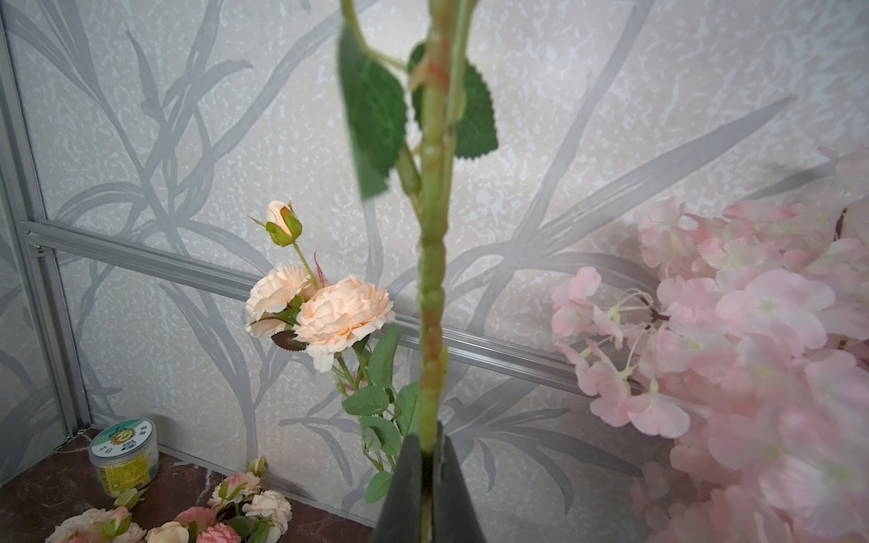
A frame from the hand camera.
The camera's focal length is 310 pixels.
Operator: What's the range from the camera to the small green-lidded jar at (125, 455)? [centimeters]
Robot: 51.0 cm
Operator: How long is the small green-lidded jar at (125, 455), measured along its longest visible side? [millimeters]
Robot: 112 mm
